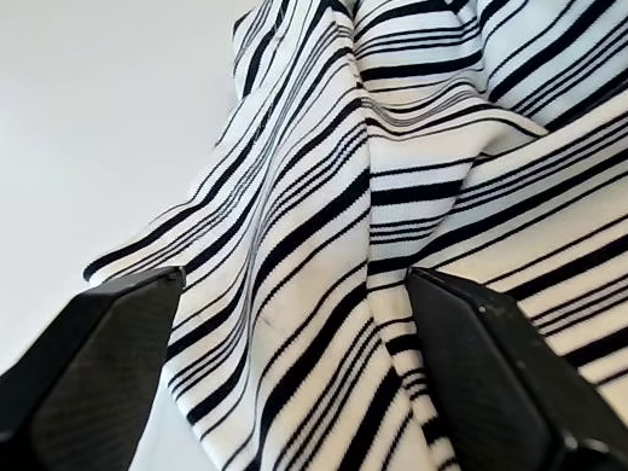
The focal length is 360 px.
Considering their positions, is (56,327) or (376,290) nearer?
(56,327)

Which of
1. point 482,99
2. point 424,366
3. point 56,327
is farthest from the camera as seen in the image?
point 482,99

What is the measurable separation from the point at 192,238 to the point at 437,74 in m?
0.107

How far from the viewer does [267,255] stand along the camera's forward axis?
0.340 feet

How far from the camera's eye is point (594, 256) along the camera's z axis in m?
0.089

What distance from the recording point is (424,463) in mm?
70

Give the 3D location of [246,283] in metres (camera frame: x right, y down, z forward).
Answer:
(-0.021, 0.015, 0.110)

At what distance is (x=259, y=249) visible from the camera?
10.8 centimetres

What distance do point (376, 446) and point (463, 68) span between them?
0.417 feet

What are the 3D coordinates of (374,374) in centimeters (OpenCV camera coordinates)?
(1.4, 3.3, 8.4)

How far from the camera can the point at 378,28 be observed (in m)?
0.151

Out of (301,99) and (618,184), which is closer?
(618,184)

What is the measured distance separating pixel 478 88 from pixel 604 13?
0.037m

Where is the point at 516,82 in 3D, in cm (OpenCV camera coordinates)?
(6.5, -4.9, 12.2)

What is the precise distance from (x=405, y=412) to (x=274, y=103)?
11.5 cm

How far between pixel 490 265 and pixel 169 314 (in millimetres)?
84

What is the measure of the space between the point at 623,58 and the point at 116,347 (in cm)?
14.0

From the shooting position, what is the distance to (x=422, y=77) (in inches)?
5.48

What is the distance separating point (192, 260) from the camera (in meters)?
0.129

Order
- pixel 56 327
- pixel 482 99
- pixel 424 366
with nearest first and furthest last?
1. pixel 56 327
2. pixel 424 366
3. pixel 482 99

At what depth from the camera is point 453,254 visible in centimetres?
10.4

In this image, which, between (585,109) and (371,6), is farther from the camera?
(371,6)

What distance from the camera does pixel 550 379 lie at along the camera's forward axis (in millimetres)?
55
